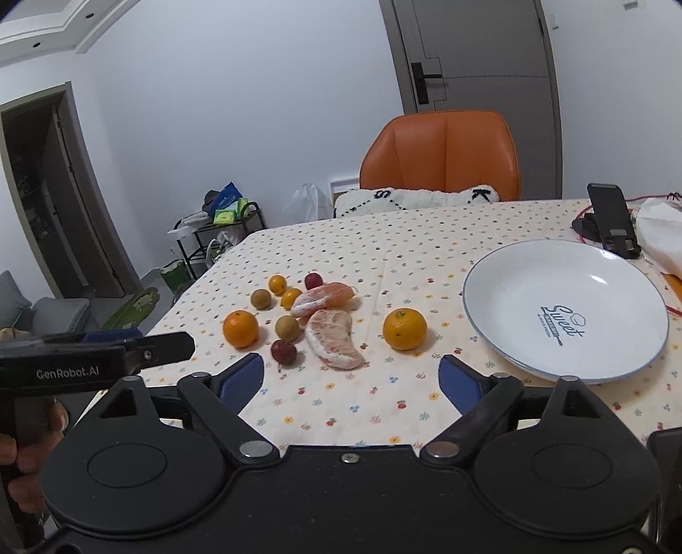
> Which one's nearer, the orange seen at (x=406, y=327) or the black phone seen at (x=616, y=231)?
Comparing how far the orange seen at (x=406, y=327) and the black phone seen at (x=616, y=231) are from the camera, the nearer is the orange.
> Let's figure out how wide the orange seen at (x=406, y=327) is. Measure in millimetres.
The orange seen at (x=406, y=327) measures 39 millimetres across.
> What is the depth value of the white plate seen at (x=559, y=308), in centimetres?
The white plate seen at (x=559, y=308) appears at a camera distance of 26.8 centimetres.
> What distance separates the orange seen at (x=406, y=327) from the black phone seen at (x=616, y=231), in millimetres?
The Euclidean distance from the orange seen at (x=406, y=327) to the black phone seen at (x=616, y=231) measures 336 millimetres.
